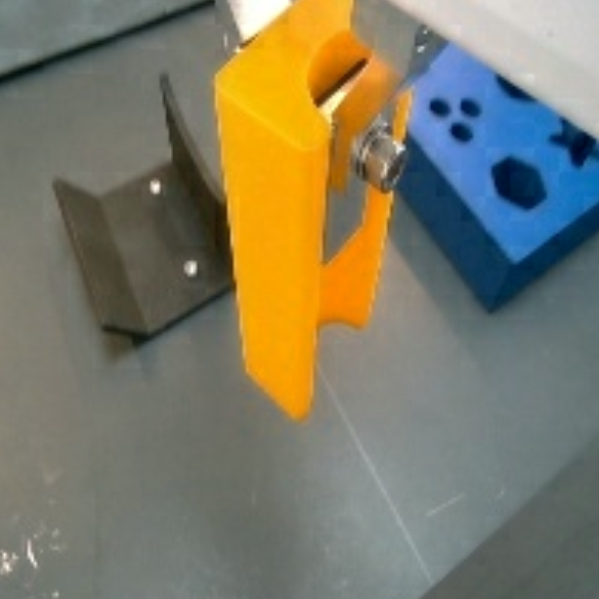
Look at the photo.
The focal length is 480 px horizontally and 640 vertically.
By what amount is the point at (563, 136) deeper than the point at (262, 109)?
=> 29.9cm.
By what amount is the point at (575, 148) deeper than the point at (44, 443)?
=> 9.1cm.
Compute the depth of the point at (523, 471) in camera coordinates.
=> 32.9cm.
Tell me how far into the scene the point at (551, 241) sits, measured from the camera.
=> 35.8cm.
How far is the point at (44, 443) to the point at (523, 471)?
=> 32.6cm.
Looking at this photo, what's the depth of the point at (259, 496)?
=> 31.2cm.
